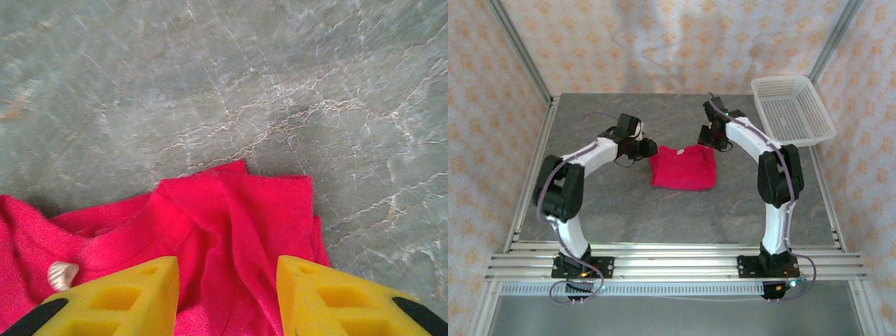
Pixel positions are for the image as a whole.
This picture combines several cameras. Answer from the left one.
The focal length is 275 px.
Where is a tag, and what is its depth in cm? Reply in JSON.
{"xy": [61, 274], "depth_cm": 14.6}
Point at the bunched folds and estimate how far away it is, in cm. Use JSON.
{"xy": [238, 217], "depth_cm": 13.5}
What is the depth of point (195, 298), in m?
0.132
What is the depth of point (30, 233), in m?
0.174
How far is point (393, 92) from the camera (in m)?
0.137
